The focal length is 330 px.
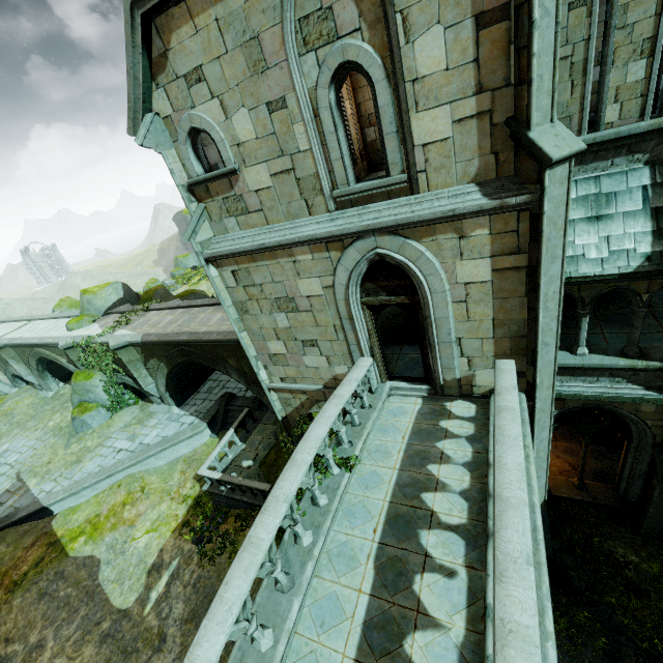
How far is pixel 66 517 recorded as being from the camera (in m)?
16.0

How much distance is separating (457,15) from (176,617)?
17.3 metres

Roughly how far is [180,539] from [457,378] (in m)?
13.2

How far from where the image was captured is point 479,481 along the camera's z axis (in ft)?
19.6

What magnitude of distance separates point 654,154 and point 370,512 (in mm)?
8755

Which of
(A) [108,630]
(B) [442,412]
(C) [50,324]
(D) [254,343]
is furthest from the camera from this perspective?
(C) [50,324]

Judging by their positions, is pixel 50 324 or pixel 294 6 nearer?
pixel 294 6

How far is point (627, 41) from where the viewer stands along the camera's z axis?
5.86 m

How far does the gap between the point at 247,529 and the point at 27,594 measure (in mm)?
9529

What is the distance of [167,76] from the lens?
6.65 m

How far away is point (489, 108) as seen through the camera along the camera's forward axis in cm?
511

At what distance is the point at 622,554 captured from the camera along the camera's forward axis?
9.55 metres

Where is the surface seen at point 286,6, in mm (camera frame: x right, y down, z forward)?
(-723, -5208, 5316)

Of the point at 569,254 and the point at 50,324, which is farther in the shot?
the point at 50,324

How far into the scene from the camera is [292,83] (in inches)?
233

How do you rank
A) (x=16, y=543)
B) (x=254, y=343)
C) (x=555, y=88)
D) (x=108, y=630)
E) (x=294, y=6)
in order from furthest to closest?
1. (x=16, y=543)
2. (x=108, y=630)
3. (x=254, y=343)
4. (x=294, y=6)
5. (x=555, y=88)

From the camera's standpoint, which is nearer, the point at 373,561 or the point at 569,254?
the point at 373,561

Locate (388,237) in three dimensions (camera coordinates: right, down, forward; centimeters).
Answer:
(114, -186, 657)

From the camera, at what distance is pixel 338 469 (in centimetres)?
650

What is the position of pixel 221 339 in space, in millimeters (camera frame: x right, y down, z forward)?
(-4750, 335, 14273)

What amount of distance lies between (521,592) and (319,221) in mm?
6574

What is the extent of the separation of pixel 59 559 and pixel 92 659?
5.08m

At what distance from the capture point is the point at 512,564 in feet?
11.5
